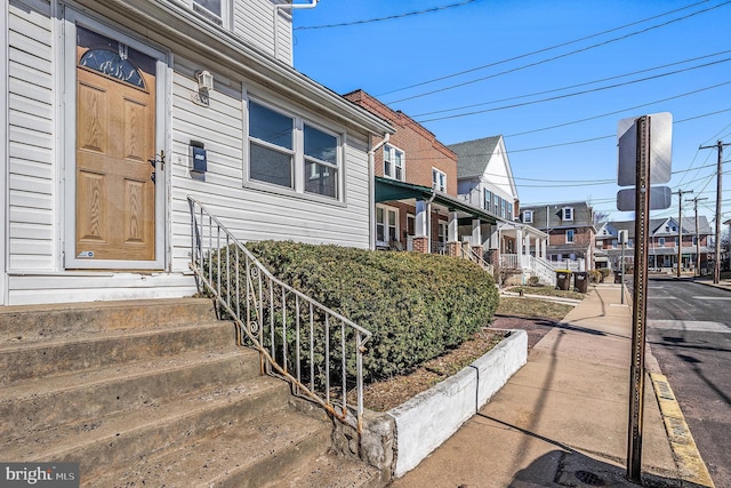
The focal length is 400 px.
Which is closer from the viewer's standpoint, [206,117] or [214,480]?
[214,480]

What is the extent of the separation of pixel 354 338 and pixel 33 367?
2.13 m

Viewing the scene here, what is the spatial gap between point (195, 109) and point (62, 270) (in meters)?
2.32

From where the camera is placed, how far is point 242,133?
5395 millimetres

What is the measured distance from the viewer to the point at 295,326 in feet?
11.2

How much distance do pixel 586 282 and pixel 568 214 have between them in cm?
2930

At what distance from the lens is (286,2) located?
8375 millimetres

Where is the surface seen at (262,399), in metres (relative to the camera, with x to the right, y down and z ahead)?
(-0.76, 1.14, 2.95)

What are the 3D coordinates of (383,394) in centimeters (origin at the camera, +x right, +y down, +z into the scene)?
(16, 133, 355)

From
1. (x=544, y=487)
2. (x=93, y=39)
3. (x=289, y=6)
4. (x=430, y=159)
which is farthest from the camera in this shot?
(x=430, y=159)

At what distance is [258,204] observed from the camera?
18.3 feet

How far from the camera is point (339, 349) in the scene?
10.7 feet

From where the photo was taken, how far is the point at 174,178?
4.45 metres

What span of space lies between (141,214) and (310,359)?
7.82 ft

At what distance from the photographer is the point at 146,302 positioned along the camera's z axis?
363 cm

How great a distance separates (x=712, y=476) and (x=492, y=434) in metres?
1.54

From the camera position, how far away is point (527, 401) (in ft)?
14.2

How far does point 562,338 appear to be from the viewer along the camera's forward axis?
7.64m

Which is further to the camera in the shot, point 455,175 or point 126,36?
point 455,175

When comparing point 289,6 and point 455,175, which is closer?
point 289,6

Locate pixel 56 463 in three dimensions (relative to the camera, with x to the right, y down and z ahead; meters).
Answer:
(-1.53, 1.08, 1.98)

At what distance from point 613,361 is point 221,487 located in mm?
6067

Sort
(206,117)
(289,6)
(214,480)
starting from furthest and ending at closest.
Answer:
(289,6) → (206,117) → (214,480)
